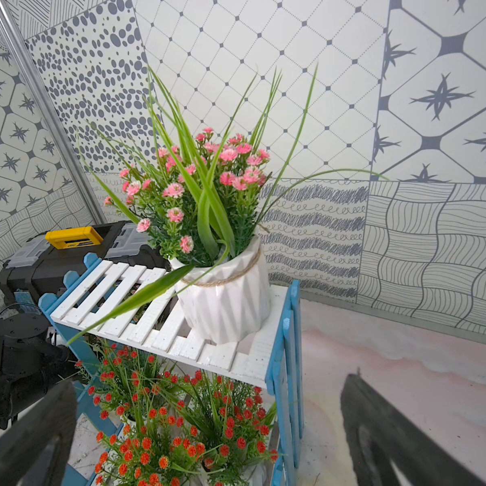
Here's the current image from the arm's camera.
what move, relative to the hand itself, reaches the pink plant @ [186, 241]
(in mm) left 14, then up 8, then forward 93
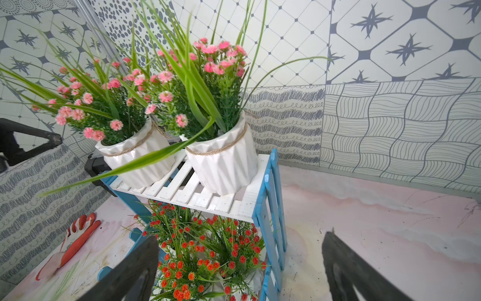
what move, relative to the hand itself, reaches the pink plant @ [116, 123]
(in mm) left 128, then up 31, then forward 103
